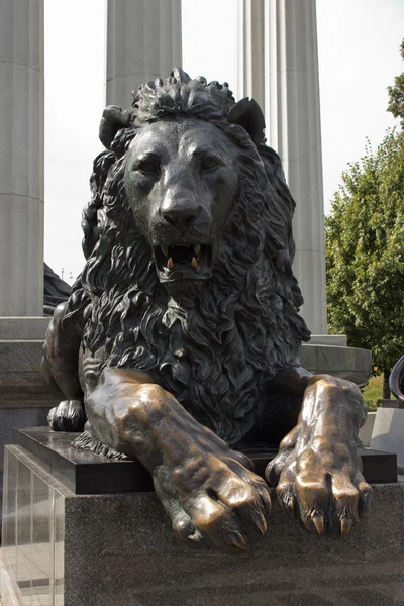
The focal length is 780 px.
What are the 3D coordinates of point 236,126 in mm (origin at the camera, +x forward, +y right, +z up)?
(3486, 156, 791)

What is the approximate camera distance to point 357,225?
3122 centimetres

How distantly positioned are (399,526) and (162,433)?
3.46 ft

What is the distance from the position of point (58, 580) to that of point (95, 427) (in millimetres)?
612

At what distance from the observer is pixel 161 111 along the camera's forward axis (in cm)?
338

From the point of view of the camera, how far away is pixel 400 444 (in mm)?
7039

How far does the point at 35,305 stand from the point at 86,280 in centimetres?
630

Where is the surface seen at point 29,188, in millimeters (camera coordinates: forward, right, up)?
(9688, -2148, 1430)

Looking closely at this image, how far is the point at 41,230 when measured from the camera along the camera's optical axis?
9.98m

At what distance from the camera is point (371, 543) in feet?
9.66

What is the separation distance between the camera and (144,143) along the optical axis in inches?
131

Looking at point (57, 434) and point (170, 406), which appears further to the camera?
point (57, 434)

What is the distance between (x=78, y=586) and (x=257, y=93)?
14935 millimetres

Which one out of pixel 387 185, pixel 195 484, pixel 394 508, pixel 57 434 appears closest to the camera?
pixel 195 484

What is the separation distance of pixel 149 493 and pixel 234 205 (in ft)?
4.37

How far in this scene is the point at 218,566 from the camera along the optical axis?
2.76 meters

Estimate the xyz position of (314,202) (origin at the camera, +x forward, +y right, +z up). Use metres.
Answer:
(14.44, 2.09, 1.87)

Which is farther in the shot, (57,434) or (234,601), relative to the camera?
(57,434)

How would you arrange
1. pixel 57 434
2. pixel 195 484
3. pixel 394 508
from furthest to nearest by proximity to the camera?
pixel 57 434 → pixel 394 508 → pixel 195 484

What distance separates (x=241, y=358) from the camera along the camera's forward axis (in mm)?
3441

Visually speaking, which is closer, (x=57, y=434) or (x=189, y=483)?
(x=189, y=483)

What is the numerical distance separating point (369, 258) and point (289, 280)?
2715 cm

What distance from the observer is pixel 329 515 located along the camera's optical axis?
2.46 m
